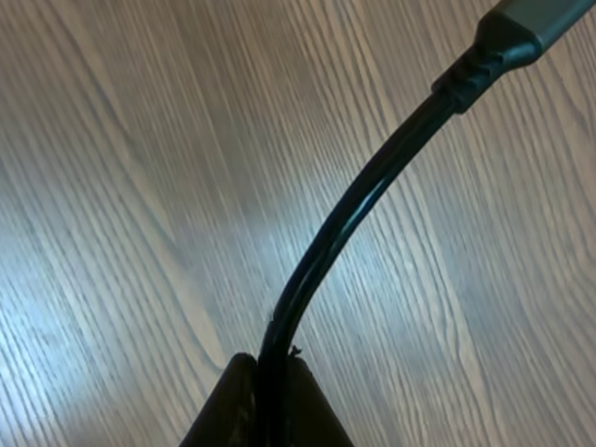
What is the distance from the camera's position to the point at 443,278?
1.111ft

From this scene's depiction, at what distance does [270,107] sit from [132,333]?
0.572ft

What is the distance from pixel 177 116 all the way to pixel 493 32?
0.241m

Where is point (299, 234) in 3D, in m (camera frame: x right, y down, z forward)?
(0.001, 0.007, 0.323)

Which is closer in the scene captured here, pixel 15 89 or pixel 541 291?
pixel 15 89

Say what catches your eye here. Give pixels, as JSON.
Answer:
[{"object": "cable", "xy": [346, 219]}]

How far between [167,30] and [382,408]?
290 mm

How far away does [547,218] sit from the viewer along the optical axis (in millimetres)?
340

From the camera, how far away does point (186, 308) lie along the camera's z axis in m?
0.322

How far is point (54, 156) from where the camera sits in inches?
11.80

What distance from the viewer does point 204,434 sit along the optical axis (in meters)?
0.064

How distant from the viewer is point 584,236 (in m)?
0.345

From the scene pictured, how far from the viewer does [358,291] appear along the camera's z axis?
33.3 centimetres

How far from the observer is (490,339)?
1.142 feet

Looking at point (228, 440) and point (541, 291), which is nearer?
point (228, 440)

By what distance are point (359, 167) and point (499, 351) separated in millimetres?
164

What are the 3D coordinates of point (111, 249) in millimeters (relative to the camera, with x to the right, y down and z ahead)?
(-121, 17, 312)

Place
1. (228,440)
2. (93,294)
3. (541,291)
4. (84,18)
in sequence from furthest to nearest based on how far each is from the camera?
(541,291) → (93,294) → (84,18) → (228,440)
